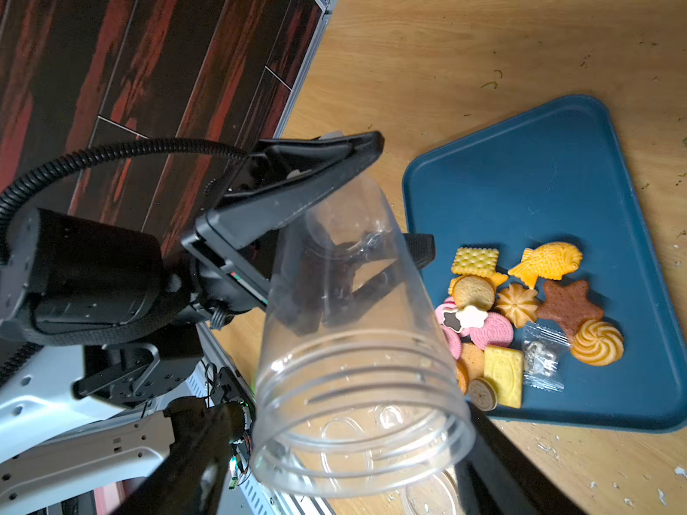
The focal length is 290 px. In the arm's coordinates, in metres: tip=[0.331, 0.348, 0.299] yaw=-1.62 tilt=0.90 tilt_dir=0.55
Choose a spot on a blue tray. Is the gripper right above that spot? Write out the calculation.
Blue tray: at (530, 183)
Spot straight below the gripper: (483, 359)
Gap right in the image ≈ 0.065 m
Gap up in the image ≈ 0.179 m
Image right, in the arm's axes = (cos(yaw), sin(yaw)) = (cos(-1.62), sin(-1.62)) = (-0.049, -0.999)
Image up, in the arm's axes = (-sin(yaw), cos(yaw)) = (0.999, -0.049)
Move = gap right × image right + gap up × image up = 0.065 × (-0.049, -0.999) + 0.179 × (0.999, -0.049) = (0.176, -0.074) m
New position = tip + move = (0.331, 0.348) + (0.176, -0.074) = (0.507, 0.274) m
Distance to move = √(0.176² + (-0.074)²) = 0.191 m
Lined up (within 0.02 m)? 0.191 ≥ 0.02, so no
